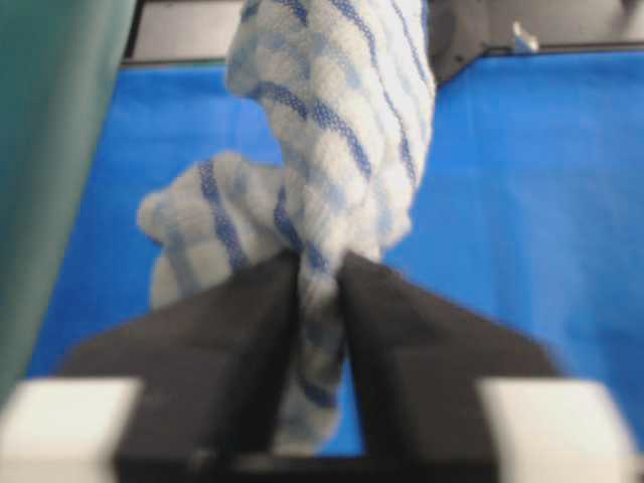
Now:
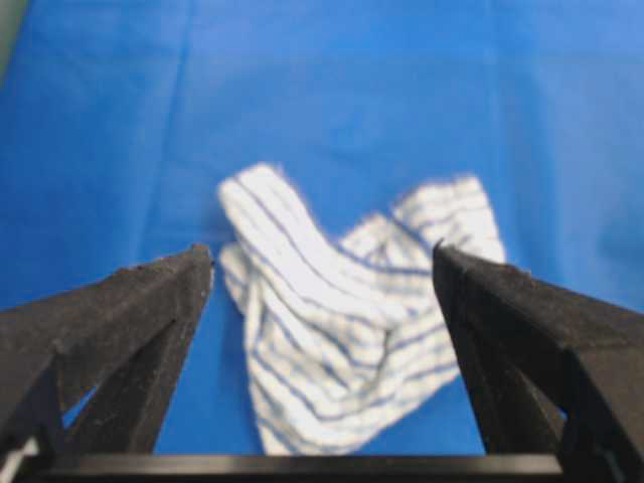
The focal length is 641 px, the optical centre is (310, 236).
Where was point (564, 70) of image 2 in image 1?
[535, 198]
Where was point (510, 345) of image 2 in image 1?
on the gripper
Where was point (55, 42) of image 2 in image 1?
[120, 183]
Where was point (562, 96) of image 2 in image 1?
[535, 219]
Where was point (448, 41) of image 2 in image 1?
[440, 176]
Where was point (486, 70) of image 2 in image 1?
[472, 199]
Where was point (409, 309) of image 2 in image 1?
hidden
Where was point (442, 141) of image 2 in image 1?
[437, 259]
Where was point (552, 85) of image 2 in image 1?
[526, 210]
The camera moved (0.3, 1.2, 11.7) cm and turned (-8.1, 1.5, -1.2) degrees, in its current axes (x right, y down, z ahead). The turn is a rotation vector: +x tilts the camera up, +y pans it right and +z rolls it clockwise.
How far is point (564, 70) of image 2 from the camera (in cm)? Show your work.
In image 1: (535, 198)
Lens distortion: small
Corrected for the turn = (535, 198) rotated by (8.1, -1.5, 1.2) degrees = (522, 111)
Parallax in x = 522 - 564 = -42 px
Pixels from centre = 522 - 310 = 212 px
Depth = (focal length · move right - pixels from centre · move ahead) / parallax = (641 · 0.3 - 212 · 11.7) / (-42) = (192.3 - 2480.4) / (-42) = -2288.1 / (-42) = 54.5 cm
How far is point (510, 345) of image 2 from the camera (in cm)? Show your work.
In image 1: it moves with the camera, so can't triangulate
Depth ≈ 10.9 cm
